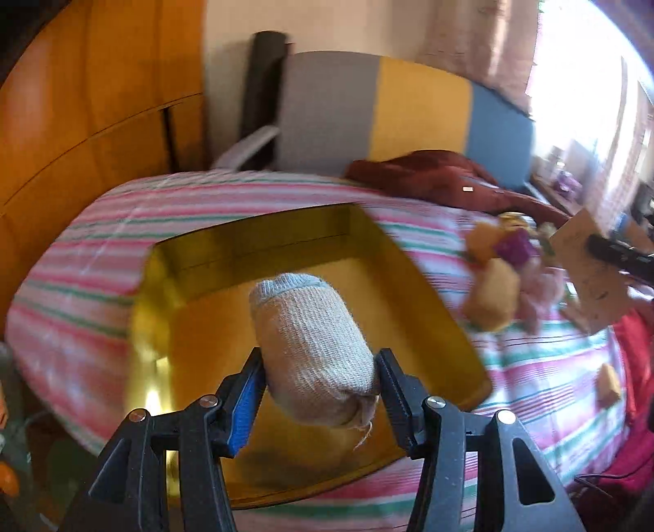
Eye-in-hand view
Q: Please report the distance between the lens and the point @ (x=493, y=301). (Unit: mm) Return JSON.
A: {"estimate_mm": 227}
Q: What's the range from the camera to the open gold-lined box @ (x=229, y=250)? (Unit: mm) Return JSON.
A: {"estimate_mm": 302}
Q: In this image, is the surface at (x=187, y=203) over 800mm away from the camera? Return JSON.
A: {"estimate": false}
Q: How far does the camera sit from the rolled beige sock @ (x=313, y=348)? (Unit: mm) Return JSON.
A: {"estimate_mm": 100}
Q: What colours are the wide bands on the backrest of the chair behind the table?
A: The bands are grey, yellow and blue.
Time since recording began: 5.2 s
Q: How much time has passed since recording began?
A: 5.2 s have passed since recording began.
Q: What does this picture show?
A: A black two-jawed gripper is at a rolled knitted item over a shiny gold tray on a striped cloth, with a cushioned chair and assorted small items around it.
